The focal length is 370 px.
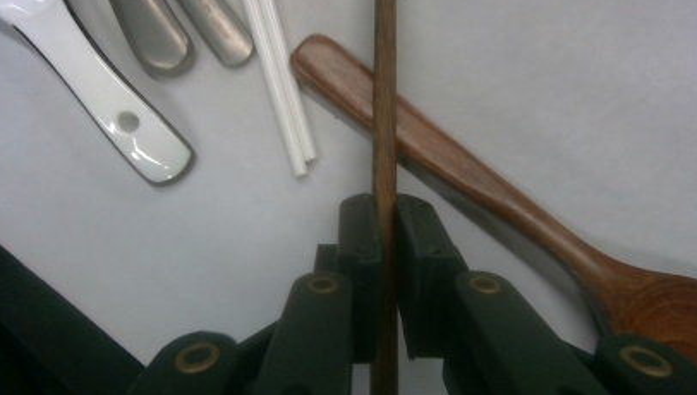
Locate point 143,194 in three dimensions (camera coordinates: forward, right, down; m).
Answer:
(0.120, -0.066, -0.001)

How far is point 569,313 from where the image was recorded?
11.0cm

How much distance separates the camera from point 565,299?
0.111 meters

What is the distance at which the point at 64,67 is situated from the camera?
0.374 ft

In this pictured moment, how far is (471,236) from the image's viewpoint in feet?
0.375

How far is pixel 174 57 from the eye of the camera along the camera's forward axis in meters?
0.122

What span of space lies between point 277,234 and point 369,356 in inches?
2.15

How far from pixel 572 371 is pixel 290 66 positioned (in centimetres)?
10.9

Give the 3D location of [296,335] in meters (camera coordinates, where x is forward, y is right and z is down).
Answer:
(0.056, -0.008, 0.021)

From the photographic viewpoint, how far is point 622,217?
113 mm

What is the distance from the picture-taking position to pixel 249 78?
0.406 ft

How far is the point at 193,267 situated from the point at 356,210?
0.060 m

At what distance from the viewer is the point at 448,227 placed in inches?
4.53
